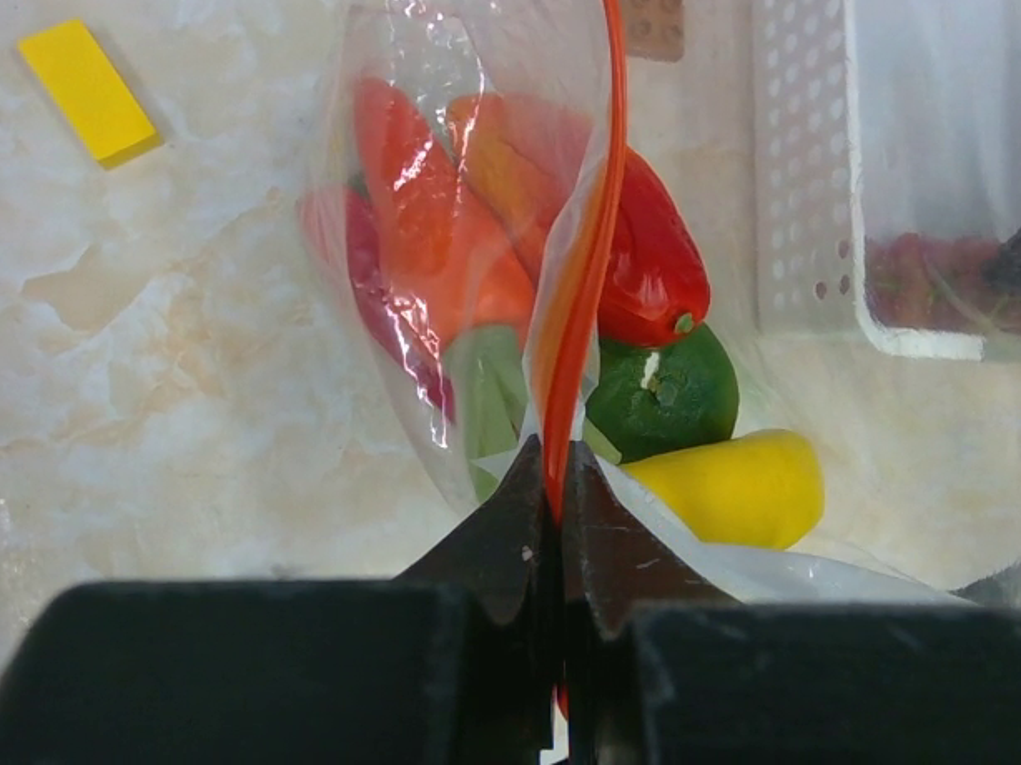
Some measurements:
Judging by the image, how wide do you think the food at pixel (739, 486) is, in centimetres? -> 3 centimetres.
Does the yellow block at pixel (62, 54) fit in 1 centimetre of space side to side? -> Nope.
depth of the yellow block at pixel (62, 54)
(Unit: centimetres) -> 27 centimetres.
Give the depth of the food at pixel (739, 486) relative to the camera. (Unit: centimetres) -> 25 centimetres.
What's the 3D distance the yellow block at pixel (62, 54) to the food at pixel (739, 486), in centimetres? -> 29 centimetres.
